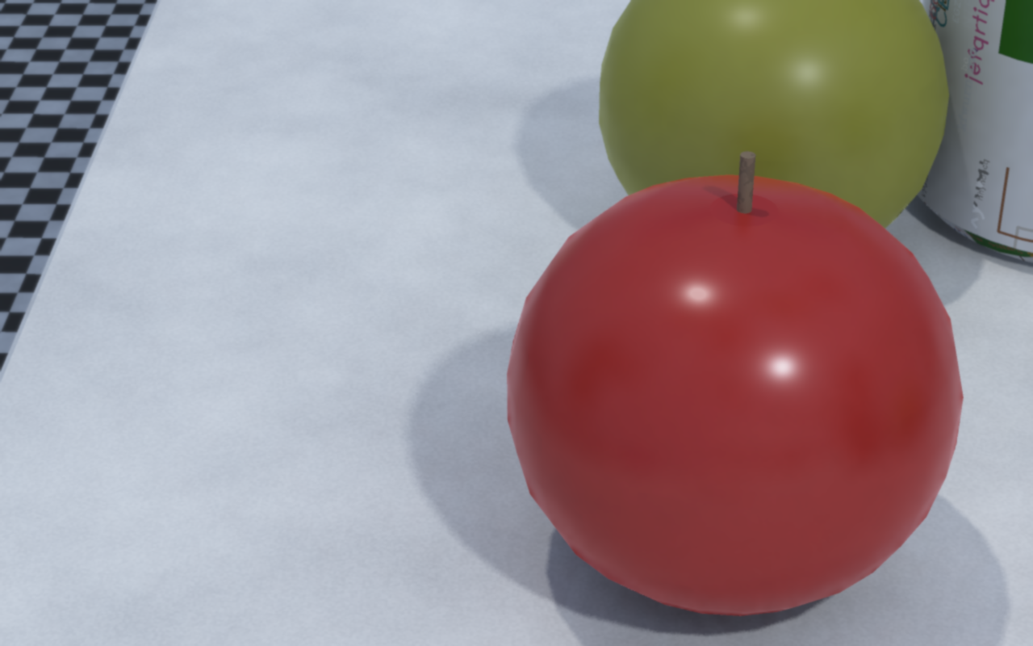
Input: How far is the spot at (x=963, y=405) from me, looking through this camera, in cm?
Output: 40.4
Input: Looking at this photo, would you say the spot at (x=173, y=68) is nearer to the camera than the spot at (x=901, y=513)? Write 1 for yes and 0 for no.
Output: 0
Input: Looking at this photo, what's the depth of the spot at (x=46, y=340), in cm?
Output: 42.5
Input: is the spot at (x=685, y=568) nearer to camera compared to the spot at (x=286, y=486)
Write 1 for yes and 0 for no.
Output: 1
Input: From where this photo was taken, how far away is the spot at (x=530, y=299), in cm?
Output: 33.8
Input: In the actual world, the spot at (x=46, y=340) is how far from the spot at (x=173, y=68), in cm?
Output: 14.1
Input: Can you estimate how far the spot at (x=286, y=486) is from the spot at (x=901, y=513), in cm?
Output: 12.4
